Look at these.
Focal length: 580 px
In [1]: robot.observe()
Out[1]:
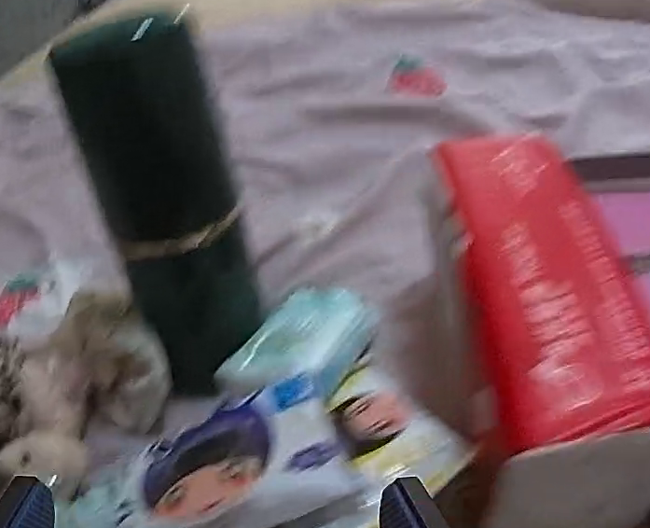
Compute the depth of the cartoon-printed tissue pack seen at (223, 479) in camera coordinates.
19.8 cm
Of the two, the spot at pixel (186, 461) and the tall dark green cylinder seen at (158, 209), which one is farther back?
the tall dark green cylinder seen at (158, 209)
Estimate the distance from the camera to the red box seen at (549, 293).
20.3 cm
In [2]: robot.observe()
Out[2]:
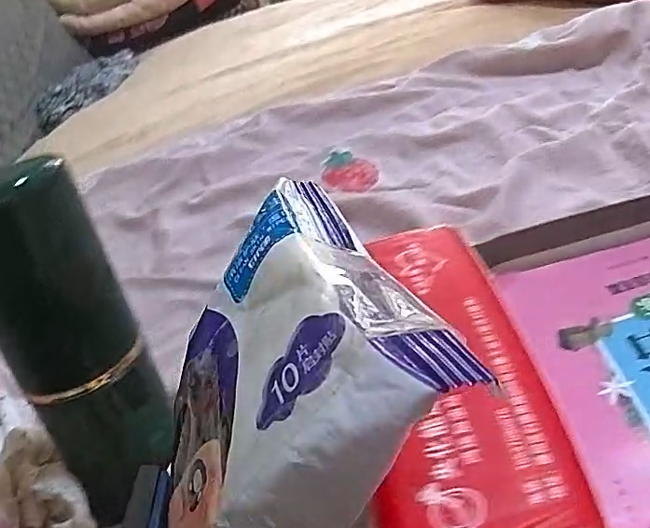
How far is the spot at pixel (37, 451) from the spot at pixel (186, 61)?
121.5 cm
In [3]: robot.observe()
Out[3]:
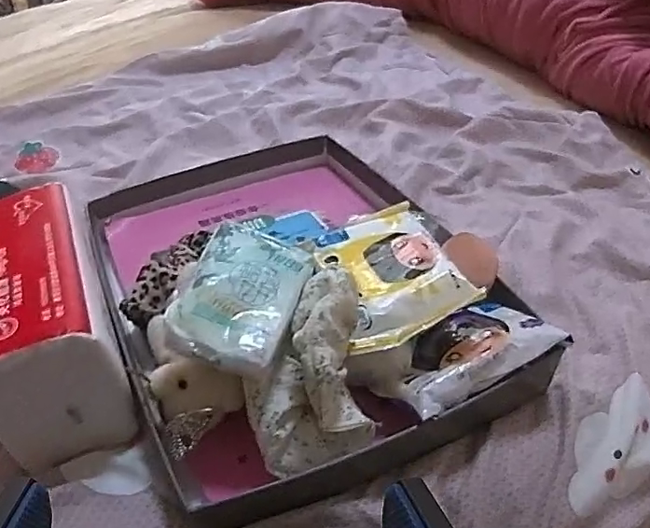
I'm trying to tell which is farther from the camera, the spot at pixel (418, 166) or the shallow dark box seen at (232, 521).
the spot at pixel (418, 166)
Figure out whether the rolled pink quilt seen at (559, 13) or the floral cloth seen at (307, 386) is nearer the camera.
the floral cloth
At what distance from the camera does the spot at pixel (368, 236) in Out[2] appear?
44.4 cm
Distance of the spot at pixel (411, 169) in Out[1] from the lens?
42.3 cm
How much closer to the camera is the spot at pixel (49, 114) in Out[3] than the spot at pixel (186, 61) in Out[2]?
62.3 cm
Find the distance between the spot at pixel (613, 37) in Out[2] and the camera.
61.7 cm
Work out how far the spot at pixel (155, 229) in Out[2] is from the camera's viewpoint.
55.7 cm
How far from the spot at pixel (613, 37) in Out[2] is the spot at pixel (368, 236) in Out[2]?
46.0 cm
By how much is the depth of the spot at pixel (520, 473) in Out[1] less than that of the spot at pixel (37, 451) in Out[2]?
11.5 cm
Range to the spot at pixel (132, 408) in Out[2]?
25.8 cm
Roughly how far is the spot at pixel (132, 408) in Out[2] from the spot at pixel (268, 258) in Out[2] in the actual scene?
19.2 cm
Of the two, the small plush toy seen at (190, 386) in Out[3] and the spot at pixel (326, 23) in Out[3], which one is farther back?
the spot at pixel (326, 23) in Out[3]
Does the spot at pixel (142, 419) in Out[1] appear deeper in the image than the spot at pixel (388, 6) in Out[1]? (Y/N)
N
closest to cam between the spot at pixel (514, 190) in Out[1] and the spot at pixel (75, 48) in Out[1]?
the spot at pixel (75, 48) in Out[1]
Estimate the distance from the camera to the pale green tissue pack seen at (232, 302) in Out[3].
26.8 cm
